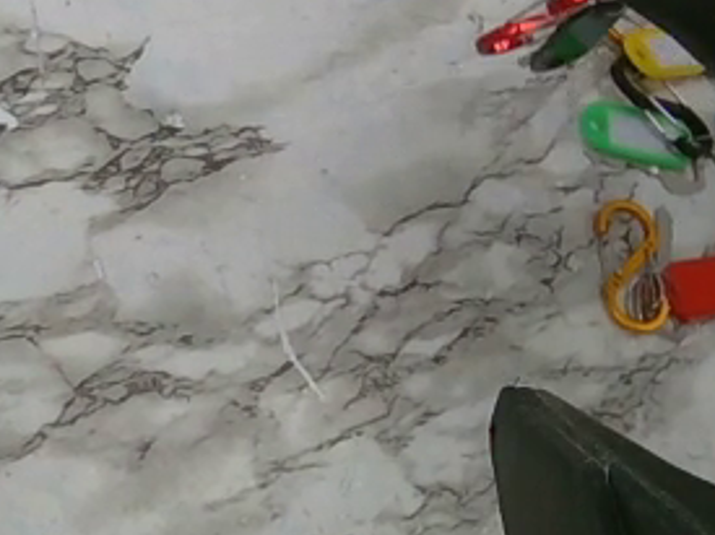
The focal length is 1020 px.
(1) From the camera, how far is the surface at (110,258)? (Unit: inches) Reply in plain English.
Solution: Looking through the camera, the surface at (110,258) is about 12.2 inches away.
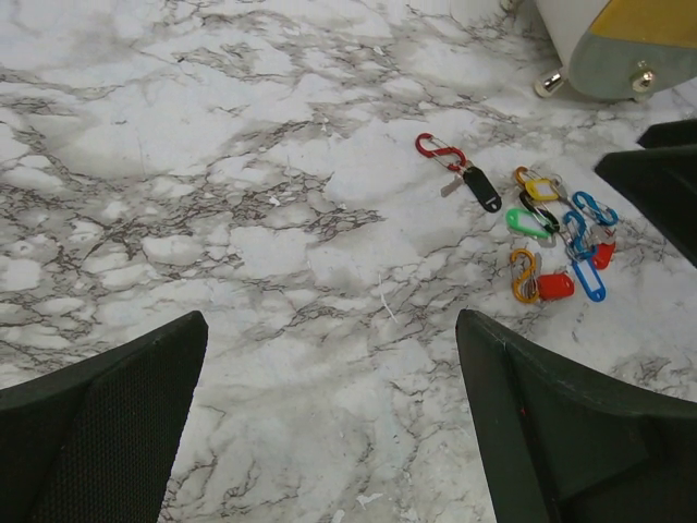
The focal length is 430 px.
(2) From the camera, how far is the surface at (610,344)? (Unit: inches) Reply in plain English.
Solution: Looking through the camera, the surface at (610,344) is about 15.2 inches away.
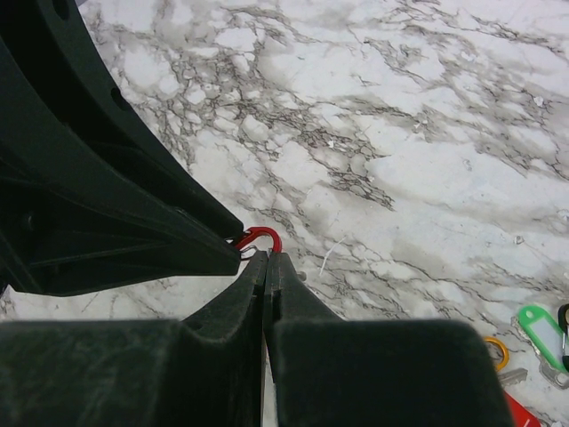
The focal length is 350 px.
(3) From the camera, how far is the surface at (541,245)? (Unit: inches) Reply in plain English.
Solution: Looking through the camera, the surface at (541,245) is about 11.0 inches away.
